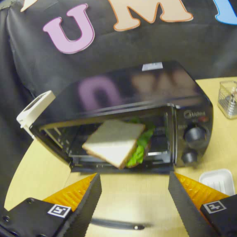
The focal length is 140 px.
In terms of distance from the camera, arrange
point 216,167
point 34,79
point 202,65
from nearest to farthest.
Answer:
1. point 216,167
2. point 202,65
3. point 34,79

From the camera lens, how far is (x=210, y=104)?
0.143m

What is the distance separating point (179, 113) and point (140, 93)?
0.076 meters

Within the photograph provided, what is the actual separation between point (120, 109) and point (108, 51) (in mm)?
541

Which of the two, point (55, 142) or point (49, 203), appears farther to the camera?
point (55, 142)

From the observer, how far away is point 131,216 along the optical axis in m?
0.212

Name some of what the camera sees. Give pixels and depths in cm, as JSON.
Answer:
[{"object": "tray", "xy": [219, 181], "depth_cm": 19.7}, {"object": "sandwich", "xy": [116, 143], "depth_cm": 25.2}, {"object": "open black toaster oven", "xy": [132, 114], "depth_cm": 17.9}]

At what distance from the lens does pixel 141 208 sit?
0.220m

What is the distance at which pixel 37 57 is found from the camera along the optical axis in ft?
2.106

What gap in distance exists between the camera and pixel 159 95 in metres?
0.184

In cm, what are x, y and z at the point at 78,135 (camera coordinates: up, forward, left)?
(-5.6, 37.2, 11.3)

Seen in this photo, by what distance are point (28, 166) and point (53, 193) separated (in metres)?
0.218

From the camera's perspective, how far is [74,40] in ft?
1.841

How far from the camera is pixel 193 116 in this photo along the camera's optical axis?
155 mm

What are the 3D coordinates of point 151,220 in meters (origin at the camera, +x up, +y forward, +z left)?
(-0.237, 0.191, -0.058)

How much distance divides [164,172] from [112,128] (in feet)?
0.514

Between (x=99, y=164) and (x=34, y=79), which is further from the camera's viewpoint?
(x=34, y=79)

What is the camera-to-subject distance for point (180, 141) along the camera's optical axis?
0.191 metres
